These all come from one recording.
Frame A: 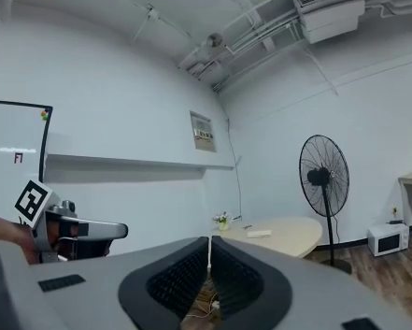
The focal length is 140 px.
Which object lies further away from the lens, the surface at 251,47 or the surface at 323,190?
surface at 251,47

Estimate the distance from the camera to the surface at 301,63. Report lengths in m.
1.71

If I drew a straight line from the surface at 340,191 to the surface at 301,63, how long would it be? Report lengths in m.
2.01

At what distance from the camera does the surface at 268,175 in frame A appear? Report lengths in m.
2.10

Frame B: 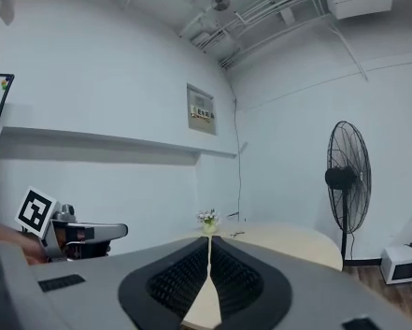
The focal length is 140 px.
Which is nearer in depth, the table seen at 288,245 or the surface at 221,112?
table seen at 288,245

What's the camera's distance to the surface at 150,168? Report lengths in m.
1.24

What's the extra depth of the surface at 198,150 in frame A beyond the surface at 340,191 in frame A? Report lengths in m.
0.76

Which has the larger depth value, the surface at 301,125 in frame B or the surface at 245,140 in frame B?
surface at 245,140 in frame B

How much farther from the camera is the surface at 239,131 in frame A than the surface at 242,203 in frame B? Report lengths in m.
0.51

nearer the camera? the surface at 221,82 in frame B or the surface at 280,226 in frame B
surface at 280,226 in frame B

